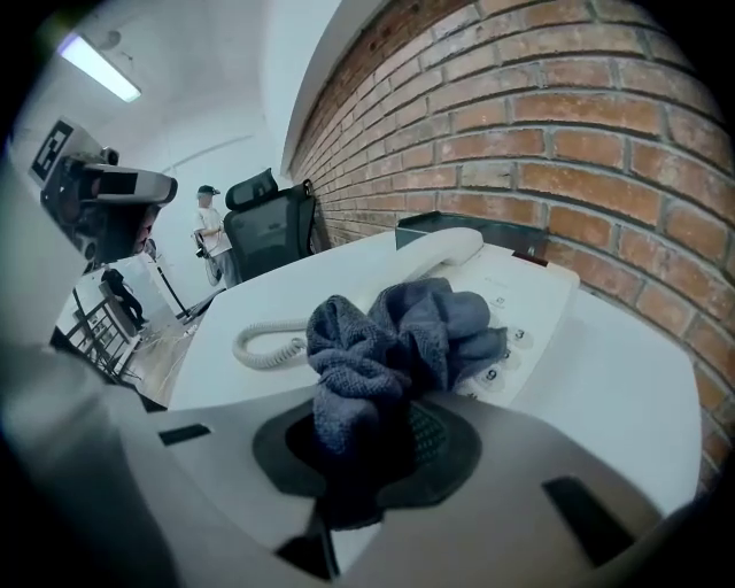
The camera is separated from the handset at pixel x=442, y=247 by 16.6cm.
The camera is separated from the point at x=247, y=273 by 92.3cm.
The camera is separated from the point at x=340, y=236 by 115.0cm.
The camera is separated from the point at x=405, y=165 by 41.8cm.
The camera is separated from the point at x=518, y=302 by 11.8cm.
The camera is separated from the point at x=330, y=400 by 7.0cm.
